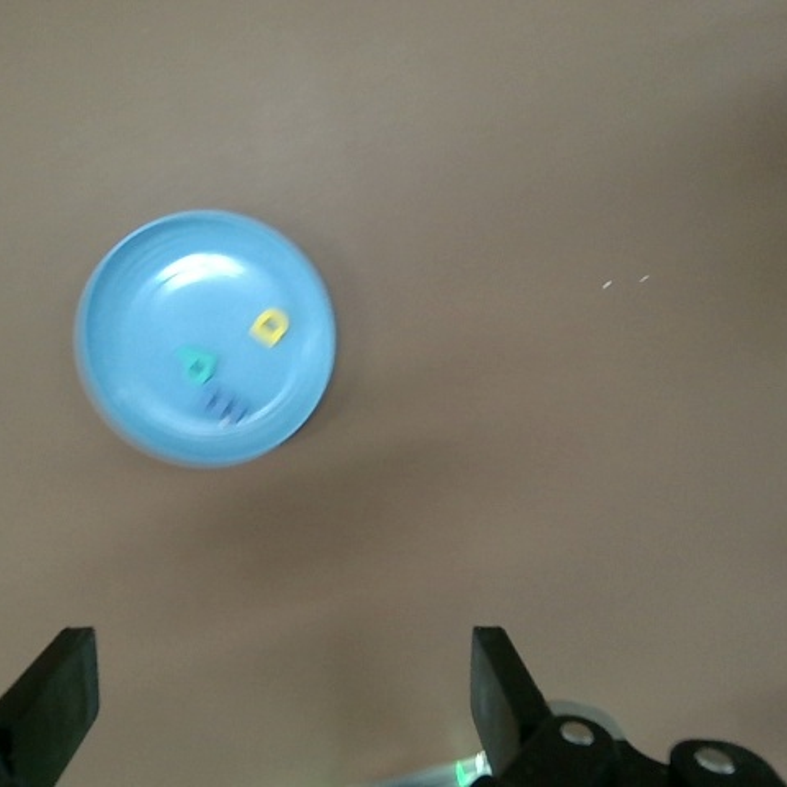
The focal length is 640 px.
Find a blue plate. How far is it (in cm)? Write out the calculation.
Pixel: (207, 336)
Endpoints: (76, 338), (335, 338)
Size in the image = 335 - 76 = 259 px
True size ~ 20.0 cm
Depth = focal length * true size / size in the image = 640 * 20.0 / 259 = 49.4 cm
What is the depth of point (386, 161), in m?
0.50
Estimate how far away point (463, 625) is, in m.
0.59
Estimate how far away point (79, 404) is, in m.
0.52
